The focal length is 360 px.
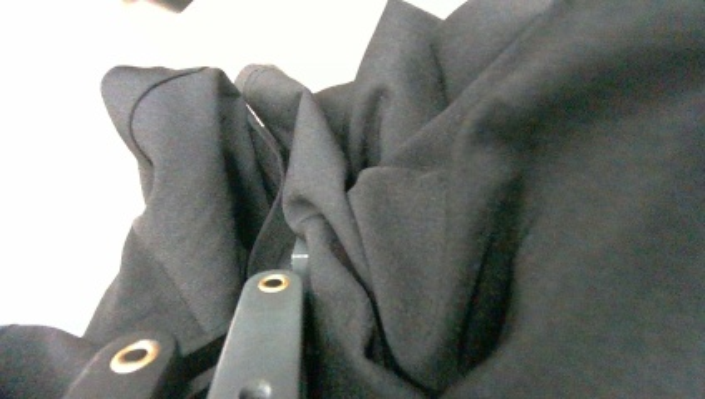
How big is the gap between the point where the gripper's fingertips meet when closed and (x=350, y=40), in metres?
0.199

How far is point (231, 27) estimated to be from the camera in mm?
273

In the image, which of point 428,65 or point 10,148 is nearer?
point 428,65

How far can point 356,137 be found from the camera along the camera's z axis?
0.123m

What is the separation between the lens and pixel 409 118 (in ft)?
0.356

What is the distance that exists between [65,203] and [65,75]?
0.103 m

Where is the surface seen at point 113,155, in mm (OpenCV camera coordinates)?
(-156, -29, 234)

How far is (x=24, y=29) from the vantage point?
0.890 ft

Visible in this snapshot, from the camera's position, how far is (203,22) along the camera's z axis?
275 mm

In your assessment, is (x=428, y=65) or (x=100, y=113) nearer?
(x=428, y=65)

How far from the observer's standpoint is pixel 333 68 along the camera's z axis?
259 millimetres

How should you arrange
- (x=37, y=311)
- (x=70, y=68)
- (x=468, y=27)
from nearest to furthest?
(x=468, y=27) → (x=37, y=311) → (x=70, y=68)

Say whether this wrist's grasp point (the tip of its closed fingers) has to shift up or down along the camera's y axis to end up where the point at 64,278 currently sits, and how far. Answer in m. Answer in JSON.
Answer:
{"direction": "down", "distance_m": 0.037}

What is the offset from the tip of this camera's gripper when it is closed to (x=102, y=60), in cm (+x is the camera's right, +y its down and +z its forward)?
(-19.3, -10.9, 14.8)

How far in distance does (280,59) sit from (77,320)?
0.205 m

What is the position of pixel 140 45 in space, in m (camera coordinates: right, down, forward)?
(-0.158, -0.115, 0.266)

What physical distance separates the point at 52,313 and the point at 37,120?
13.5 cm

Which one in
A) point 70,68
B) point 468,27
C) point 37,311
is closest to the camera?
point 468,27

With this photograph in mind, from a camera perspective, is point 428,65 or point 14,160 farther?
point 14,160

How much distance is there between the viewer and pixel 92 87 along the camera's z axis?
0.831ft

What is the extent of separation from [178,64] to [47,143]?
0.329ft

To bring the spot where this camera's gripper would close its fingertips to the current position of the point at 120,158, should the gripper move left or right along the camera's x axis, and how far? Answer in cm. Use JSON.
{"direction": "left", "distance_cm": 16.0}

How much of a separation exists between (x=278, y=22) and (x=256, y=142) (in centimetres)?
16.4

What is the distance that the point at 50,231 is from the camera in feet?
0.704

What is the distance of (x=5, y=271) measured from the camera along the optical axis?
8.07 inches

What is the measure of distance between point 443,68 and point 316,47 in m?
0.169

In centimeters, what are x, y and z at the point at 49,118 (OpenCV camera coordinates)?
(-20.7, -5.5, 24.4)
